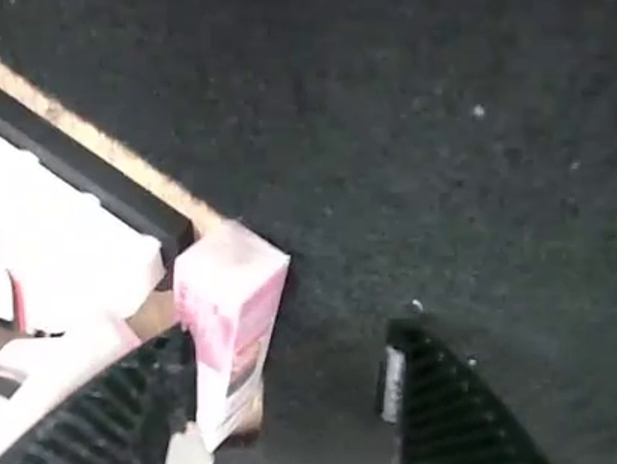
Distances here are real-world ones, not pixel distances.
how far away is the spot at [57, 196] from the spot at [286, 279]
Best guess: 0.051 metres.
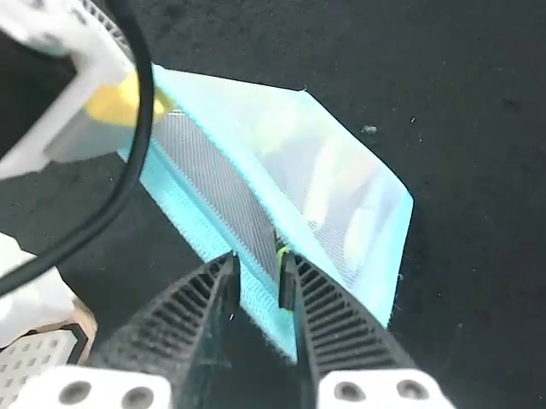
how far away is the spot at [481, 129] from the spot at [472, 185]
Best guess: 0.049 metres.
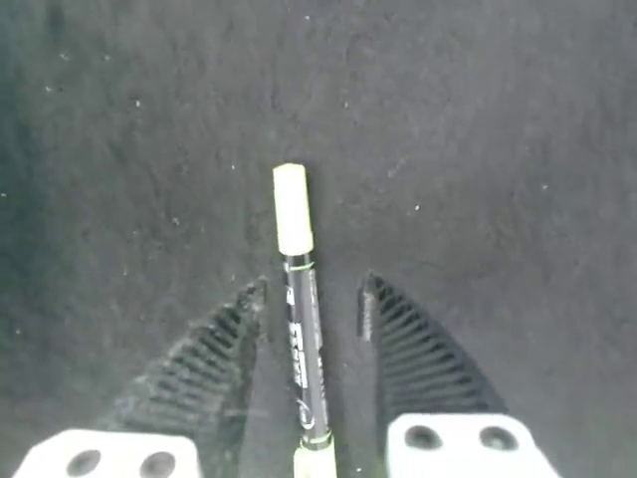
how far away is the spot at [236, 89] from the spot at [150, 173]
Best guess: 0.037 metres.
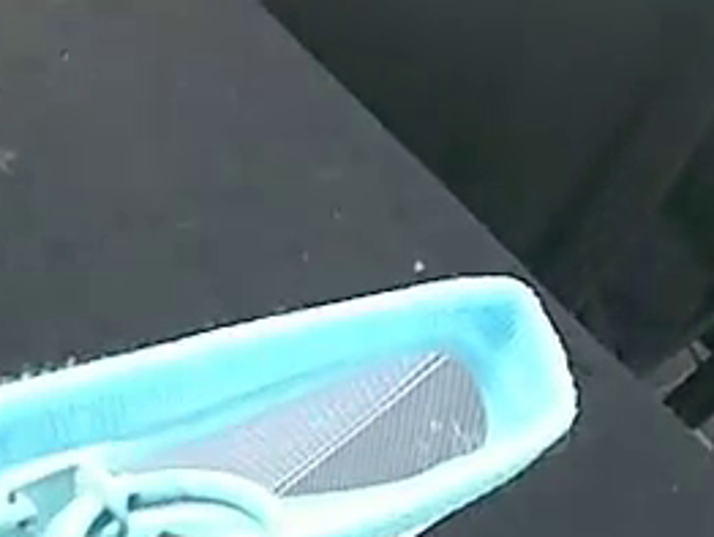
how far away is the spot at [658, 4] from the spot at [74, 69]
Best guess: 0.293 metres.
